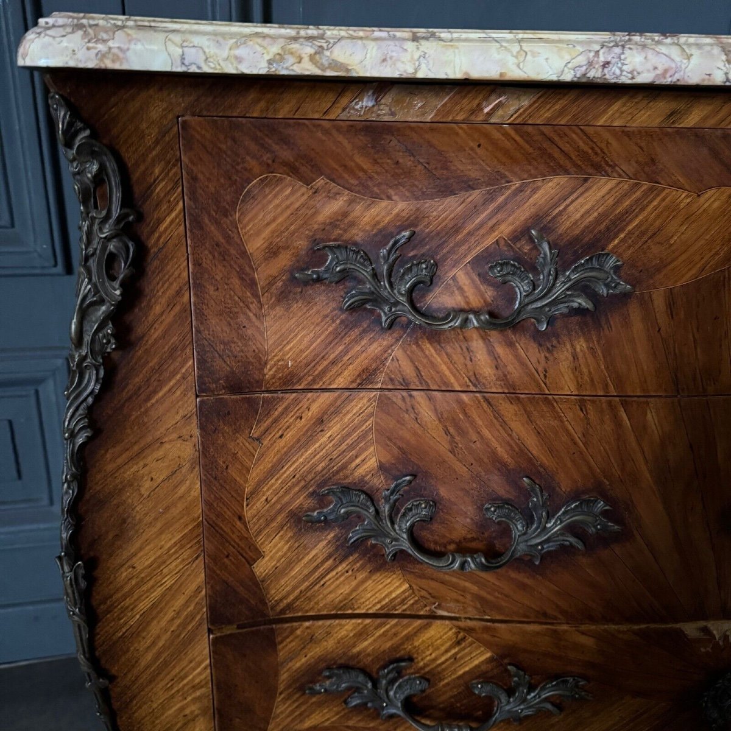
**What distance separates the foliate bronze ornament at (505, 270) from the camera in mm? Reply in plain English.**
Close to 579 mm.

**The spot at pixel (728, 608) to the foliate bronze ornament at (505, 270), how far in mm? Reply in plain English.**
Approximately 294 mm.

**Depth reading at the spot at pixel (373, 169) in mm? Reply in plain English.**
Somewhere near 566 mm.

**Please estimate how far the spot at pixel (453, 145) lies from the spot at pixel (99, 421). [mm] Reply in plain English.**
I get 276 mm.

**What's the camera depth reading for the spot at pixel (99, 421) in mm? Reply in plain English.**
Roughly 597 mm from the viewpoint.

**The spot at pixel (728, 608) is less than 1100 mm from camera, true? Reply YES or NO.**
YES

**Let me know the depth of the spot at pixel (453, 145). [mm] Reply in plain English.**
About 561 mm from the camera.

